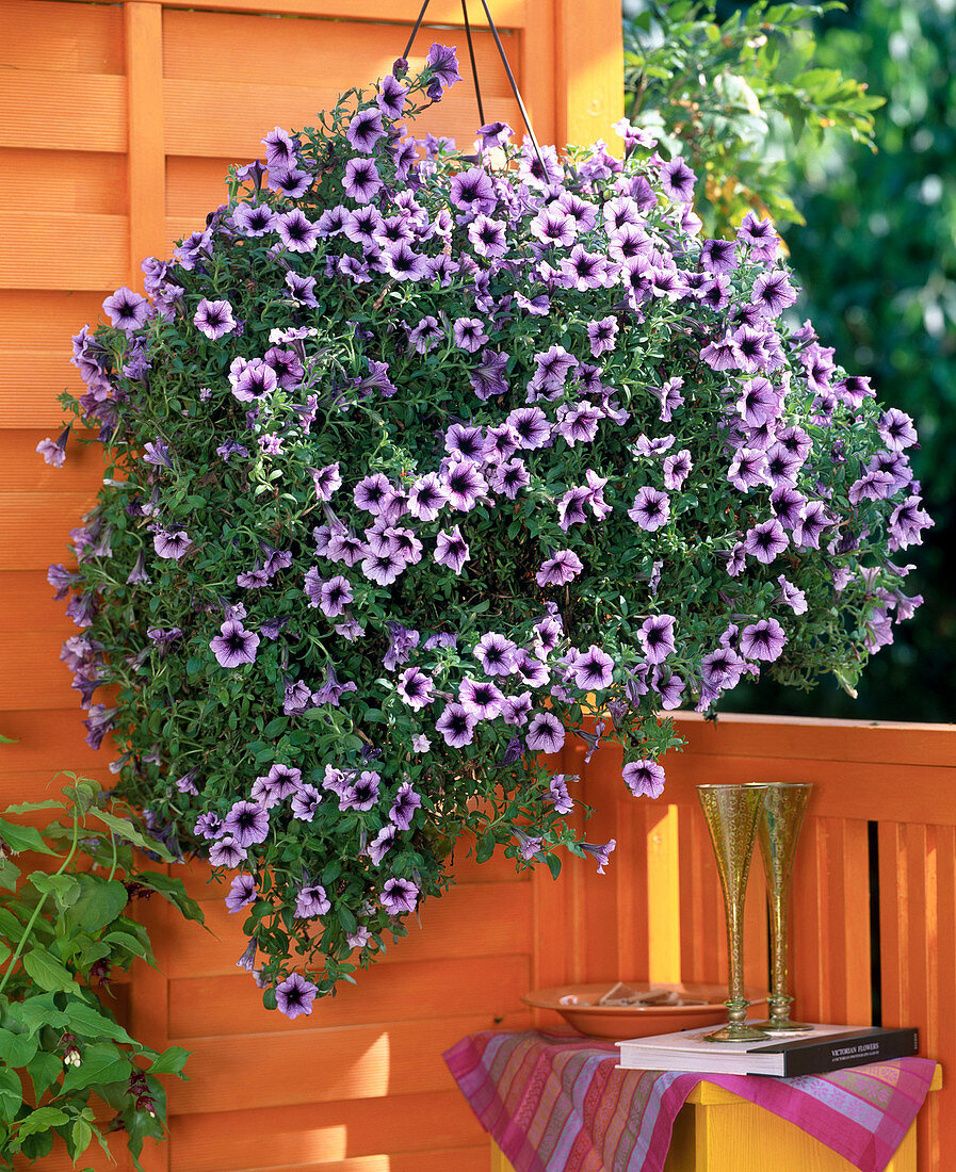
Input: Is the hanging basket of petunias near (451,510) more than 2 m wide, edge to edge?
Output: No.
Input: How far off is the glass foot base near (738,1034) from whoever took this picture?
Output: About 1.79 m.
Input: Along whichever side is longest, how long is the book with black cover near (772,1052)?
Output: About 0.26 m.
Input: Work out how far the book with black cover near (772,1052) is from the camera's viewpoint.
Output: About 1.72 m.
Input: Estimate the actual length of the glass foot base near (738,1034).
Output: About 0.06 m.
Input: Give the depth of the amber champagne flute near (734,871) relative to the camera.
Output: About 1.84 m.
